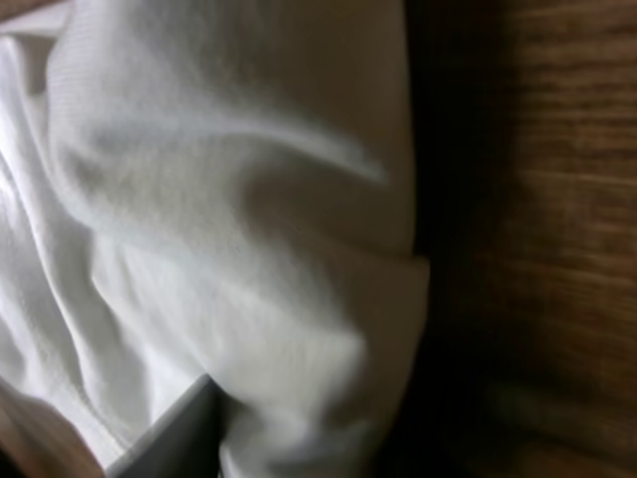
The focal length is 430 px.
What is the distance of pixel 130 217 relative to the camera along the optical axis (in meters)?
0.071

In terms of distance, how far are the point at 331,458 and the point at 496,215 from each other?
48mm

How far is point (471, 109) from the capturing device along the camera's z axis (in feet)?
0.215

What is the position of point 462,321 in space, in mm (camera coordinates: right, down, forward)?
(26, 15, 78)

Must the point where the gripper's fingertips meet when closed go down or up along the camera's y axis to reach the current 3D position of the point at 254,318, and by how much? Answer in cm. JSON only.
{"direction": "up", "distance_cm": 2.2}

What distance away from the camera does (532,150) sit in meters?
0.063

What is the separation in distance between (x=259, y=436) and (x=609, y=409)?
0.056 metres

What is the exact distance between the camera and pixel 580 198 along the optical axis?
62 mm

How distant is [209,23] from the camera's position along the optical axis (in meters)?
0.058

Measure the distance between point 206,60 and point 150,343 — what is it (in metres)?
0.064

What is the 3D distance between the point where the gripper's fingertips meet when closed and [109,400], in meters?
0.050

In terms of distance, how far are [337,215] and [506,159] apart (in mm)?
26

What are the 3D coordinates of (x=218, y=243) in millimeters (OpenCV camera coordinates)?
(-15, 1, 65)

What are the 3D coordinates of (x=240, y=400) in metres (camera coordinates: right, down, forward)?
(-0.014, 0.028, 0.075)

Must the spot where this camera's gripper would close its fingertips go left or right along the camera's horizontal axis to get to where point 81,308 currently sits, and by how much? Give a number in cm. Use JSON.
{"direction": "left", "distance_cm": 5.2}

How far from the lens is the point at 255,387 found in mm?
72

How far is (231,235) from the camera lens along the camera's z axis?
0.063m

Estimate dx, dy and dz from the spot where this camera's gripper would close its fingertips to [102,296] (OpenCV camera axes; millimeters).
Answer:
(-46, -21, 4)

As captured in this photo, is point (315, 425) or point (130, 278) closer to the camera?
point (315, 425)

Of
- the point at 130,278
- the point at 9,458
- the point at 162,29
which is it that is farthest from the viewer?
the point at 9,458

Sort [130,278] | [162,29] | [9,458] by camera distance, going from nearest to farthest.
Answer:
[162,29] → [130,278] → [9,458]

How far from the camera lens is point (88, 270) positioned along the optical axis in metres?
0.099

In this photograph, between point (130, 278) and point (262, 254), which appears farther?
point (130, 278)

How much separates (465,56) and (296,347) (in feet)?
0.165

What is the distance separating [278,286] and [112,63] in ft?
0.139

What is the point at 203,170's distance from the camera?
0.064m
